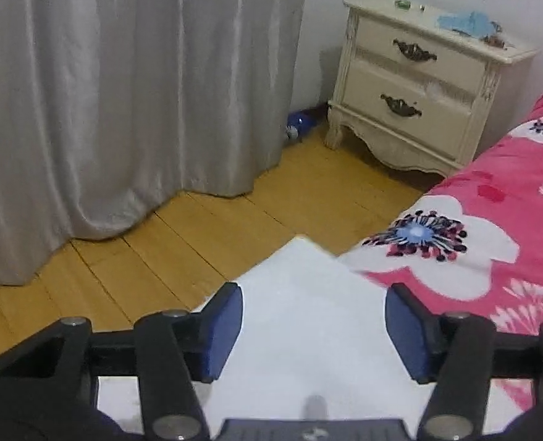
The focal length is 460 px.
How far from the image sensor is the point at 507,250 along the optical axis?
1.717 ft

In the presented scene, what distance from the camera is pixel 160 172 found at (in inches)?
50.22

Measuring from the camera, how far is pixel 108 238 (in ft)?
4.04

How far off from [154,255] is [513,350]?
1180 mm

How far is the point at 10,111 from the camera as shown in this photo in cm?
89.1

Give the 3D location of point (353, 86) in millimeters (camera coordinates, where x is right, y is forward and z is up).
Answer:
(259, 1442, 432)

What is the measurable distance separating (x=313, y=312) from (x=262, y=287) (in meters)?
0.03

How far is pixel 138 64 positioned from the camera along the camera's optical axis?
1.04 m

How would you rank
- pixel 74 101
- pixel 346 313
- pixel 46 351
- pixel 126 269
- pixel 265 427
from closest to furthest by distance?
pixel 265 427 → pixel 46 351 → pixel 346 313 → pixel 74 101 → pixel 126 269

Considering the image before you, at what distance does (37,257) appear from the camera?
3.630 feet

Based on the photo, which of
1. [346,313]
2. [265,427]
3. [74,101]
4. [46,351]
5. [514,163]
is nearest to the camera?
[265,427]

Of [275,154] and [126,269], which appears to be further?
[275,154]

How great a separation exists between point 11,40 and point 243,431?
3.312 ft

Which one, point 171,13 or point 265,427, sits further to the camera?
point 171,13

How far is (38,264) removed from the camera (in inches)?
43.87

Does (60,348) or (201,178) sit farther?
(201,178)

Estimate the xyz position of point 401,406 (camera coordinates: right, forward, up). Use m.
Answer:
(0.055, 0.187, -0.082)

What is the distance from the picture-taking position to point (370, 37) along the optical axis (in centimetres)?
133.5

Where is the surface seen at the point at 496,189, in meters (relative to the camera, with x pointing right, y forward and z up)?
(0.329, 0.629, 0.043)

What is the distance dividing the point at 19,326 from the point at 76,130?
48.6cm

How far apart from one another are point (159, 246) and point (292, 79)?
648mm

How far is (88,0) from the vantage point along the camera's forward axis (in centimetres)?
86.3

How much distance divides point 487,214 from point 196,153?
903 millimetres
